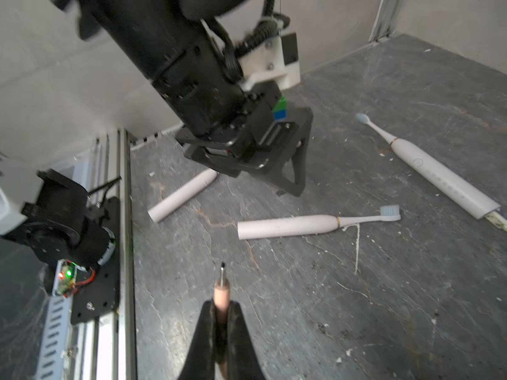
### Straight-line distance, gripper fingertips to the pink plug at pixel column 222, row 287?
1.8 cm from the fingertips.

